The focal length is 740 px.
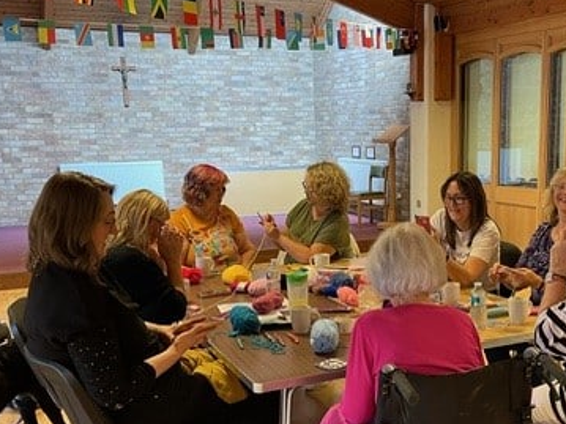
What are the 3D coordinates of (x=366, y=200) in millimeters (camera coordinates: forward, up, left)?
(9232, 136, -1041)

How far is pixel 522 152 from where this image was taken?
7185mm

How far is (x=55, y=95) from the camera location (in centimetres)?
1001

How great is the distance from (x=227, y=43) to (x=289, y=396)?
9.05 metres

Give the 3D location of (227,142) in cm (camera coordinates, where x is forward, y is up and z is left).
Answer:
(1077, 96, 76)

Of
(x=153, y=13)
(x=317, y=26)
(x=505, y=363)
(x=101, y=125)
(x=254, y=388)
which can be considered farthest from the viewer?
(x=101, y=125)

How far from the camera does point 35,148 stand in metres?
10.0

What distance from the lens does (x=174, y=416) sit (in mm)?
2158

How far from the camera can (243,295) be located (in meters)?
3.04

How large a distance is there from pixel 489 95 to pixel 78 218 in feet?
20.5

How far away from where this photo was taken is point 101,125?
10.2 m

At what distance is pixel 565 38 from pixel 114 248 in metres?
4.99

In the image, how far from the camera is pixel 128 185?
10.2 m

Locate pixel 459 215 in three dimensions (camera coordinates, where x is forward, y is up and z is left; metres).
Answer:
(3.25, -0.01, -0.78)

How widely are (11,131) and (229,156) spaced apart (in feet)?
9.12

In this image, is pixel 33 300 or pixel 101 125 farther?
pixel 101 125

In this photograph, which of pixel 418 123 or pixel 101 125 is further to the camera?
pixel 101 125

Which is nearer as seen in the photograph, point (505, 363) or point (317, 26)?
point (505, 363)

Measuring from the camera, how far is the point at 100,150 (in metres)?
10.3

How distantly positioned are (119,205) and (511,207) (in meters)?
5.28

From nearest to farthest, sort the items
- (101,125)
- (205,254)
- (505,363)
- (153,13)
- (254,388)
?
(505,363) < (254,388) < (205,254) < (153,13) < (101,125)

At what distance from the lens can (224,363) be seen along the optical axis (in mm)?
2313

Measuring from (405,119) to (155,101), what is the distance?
3.48 m
